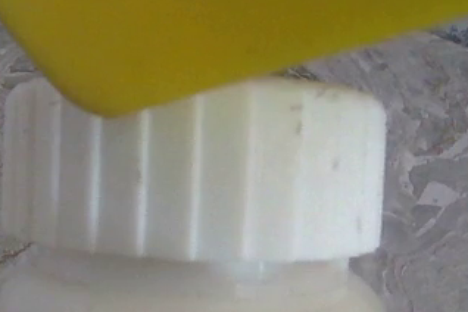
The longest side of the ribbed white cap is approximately 38 mm.
